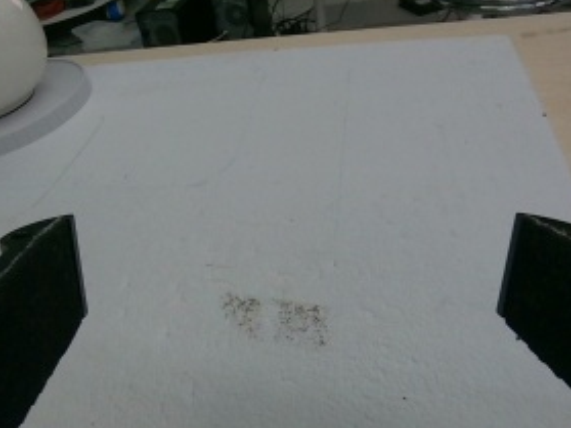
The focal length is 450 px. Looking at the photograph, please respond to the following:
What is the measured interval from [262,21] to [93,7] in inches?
53.31

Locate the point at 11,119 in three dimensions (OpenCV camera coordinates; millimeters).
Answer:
(-235, -81, 359)

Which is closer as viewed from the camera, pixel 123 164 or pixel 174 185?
pixel 174 185

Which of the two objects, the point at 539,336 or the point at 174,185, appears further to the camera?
the point at 174,185

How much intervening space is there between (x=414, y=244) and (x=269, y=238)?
7.5 cm

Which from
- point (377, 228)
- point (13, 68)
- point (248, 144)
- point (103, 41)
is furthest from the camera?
point (103, 41)

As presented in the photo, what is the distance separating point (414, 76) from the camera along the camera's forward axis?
0.349 m

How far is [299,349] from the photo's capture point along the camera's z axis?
19.4 centimetres

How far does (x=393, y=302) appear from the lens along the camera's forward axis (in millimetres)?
207

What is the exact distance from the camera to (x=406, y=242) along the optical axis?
0.232 meters

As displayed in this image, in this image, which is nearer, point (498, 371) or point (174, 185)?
point (498, 371)

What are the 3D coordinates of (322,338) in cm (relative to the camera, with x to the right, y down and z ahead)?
(1.6, 5.5, 19.6)

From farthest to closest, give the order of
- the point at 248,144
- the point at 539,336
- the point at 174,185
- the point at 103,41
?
1. the point at 103,41
2. the point at 248,144
3. the point at 174,185
4. the point at 539,336

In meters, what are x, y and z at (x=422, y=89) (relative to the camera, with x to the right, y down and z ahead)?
(0.099, -0.091, 0.335)

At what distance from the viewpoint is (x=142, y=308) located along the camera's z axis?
0.217 metres

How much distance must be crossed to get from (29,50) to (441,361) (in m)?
0.377

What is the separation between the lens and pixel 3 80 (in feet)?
1.109

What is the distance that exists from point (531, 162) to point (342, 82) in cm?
15.1

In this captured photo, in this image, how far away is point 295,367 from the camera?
188 millimetres

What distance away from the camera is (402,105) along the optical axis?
32.2 cm

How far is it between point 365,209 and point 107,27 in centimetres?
275.3

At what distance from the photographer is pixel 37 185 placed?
30.7cm

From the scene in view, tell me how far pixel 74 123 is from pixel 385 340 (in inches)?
12.26
